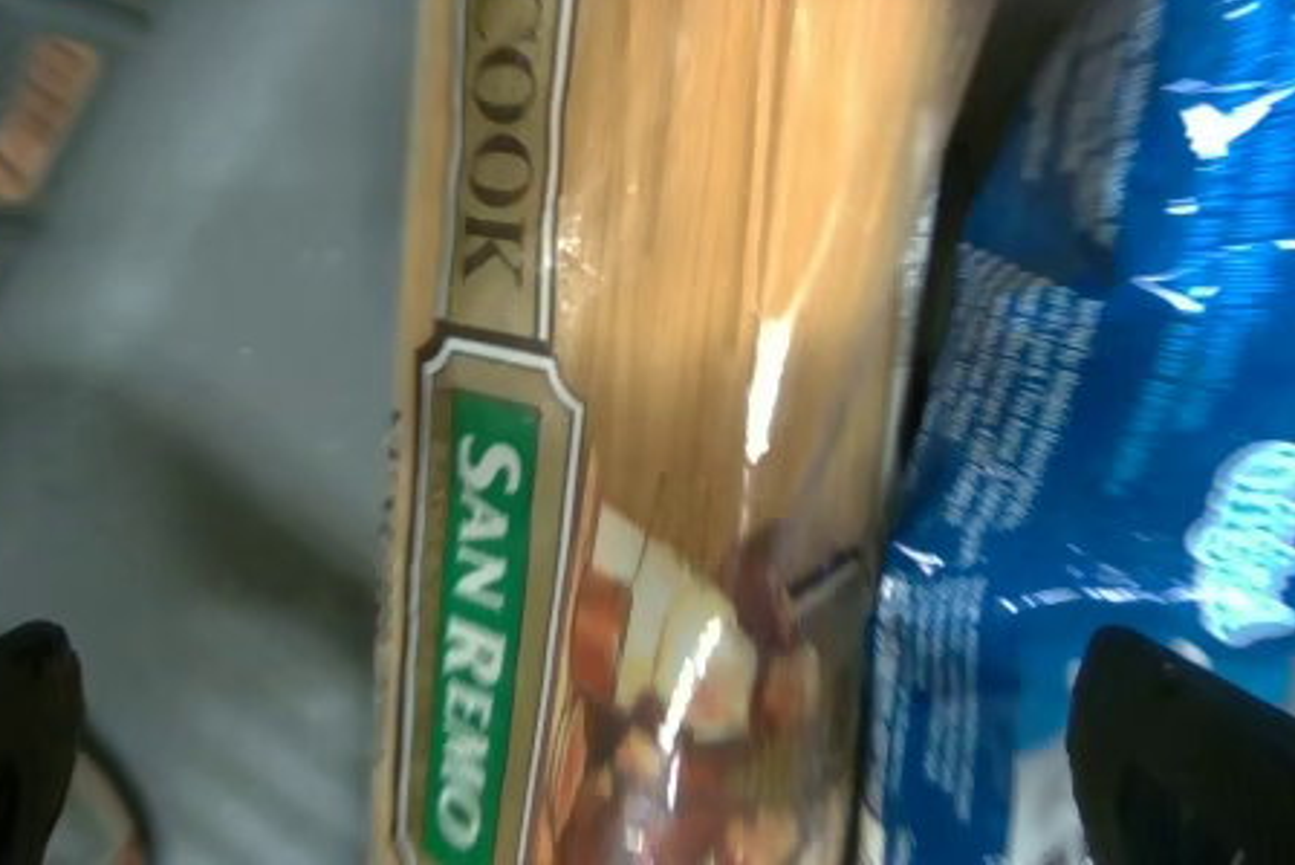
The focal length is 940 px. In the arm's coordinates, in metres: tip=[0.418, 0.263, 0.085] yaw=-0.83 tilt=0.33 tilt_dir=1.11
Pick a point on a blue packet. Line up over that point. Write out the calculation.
Blue packet: at (1140, 473)
Where the gripper would land: (603, 496)
Error right in the picture ≈ 0.063 m
Error up in the picture ≈ 0.020 m
Picture right, in the arm's axes = (cos(yaw), sin(yaw)) = (cos(-0.83), sin(-0.83)) = (0.675, -0.738)
Picture up, in the arm's axes = (-sin(yaw), cos(yaw)) = (0.738, 0.675)
Move = error right × picture right + error up × picture up = 0.063 × (0.675, -0.738) + 0.020 × (0.738, 0.675) = (0.057, -0.033) m
New position = tip + move = (0.418, 0.263) + (0.057, -0.033) = (0.475, 0.230) m
Length of the move = √(0.057² + (-0.033)²) = 0.066 m
Lined up already (within 0.02 m)? 0.066 ≥ 0.02, so no
